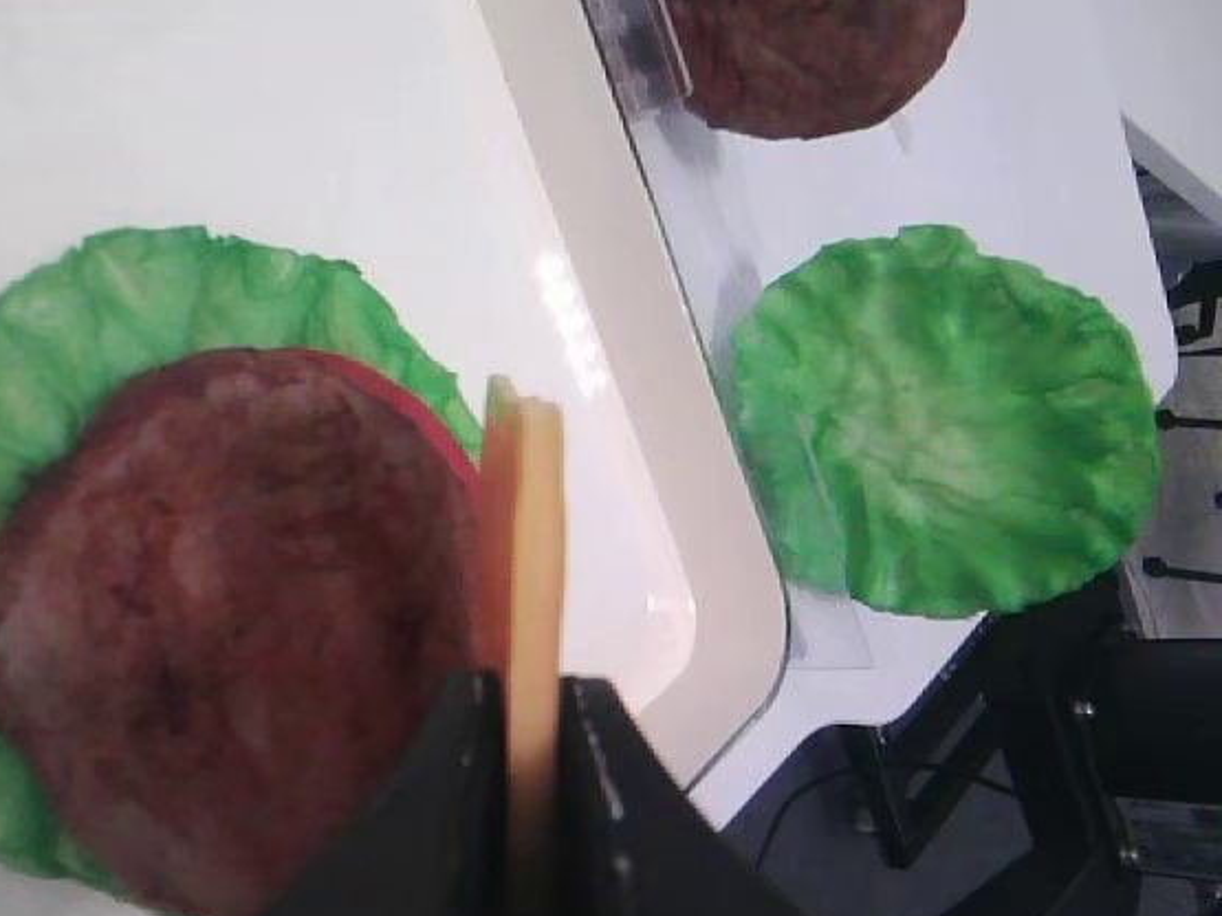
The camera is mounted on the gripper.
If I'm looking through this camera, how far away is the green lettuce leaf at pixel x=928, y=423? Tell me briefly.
From the lens, the green lettuce leaf at pixel x=928, y=423 is about 29.8 cm away.
